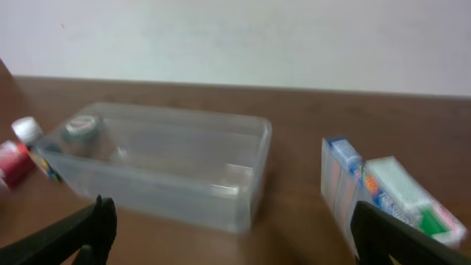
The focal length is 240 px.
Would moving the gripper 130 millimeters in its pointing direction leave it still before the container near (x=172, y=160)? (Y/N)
Y
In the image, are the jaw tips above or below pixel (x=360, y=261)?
Above
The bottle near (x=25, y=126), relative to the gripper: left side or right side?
Left
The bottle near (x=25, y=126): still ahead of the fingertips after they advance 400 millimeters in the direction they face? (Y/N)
N
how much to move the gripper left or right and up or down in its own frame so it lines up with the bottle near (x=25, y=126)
Left by 317 millimeters, down by 70 millimeters
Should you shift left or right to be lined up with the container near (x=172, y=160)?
Left
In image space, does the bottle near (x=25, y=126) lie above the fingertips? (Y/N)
Y
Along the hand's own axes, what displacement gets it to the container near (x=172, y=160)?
Left by 111 millimeters, down by 155 millimeters, forward by 296 millimeters
